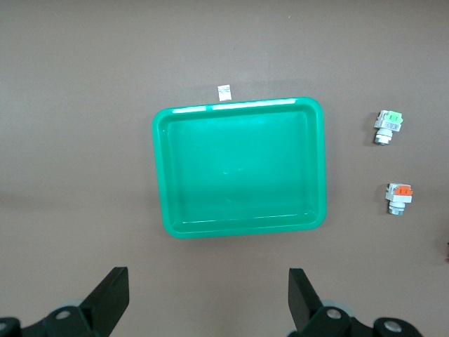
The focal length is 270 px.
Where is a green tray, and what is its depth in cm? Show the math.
Pixel: (240, 165)
Edge pixels: (157, 175), (324, 161)
Span in pixels = √((324 − 157)² + (175 − 161)²) = 168 px
Real span ≈ 33.1 cm
Depth = focal length × real span / span in pixels = 270 × 33.1 / 168 = 53.2 cm
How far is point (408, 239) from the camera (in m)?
0.58
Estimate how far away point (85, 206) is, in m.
0.58
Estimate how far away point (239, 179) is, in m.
0.57
